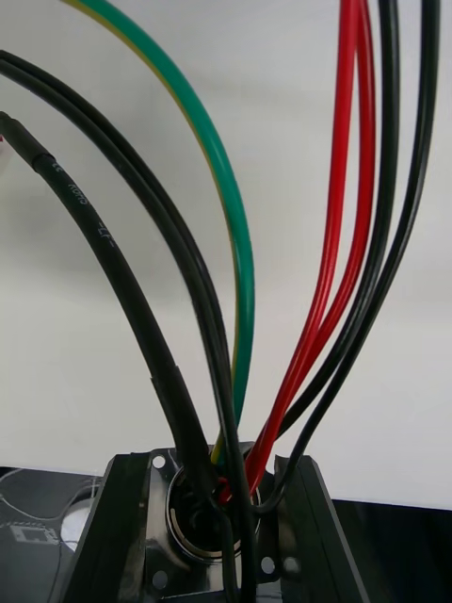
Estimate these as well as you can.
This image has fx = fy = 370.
camera depth of the surface at (x=412, y=356): 17 cm
the surface at (x=319, y=208) ↔ the surface at (x=250, y=422) distance: 12 cm
depth to the surface at (x=319, y=208): 14 cm
point-to-point distance the surface at (x=163, y=98)–the surface at (x=189, y=157): 2 cm
camera range to the surface at (x=189, y=157): 13 cm
the surface at (x=113, y=89) depth estimate: 12 cm
the surface at (x=275, y=188) compared to the surface at (x=250, y=422), nearer: the surface at (x=275, y=188)
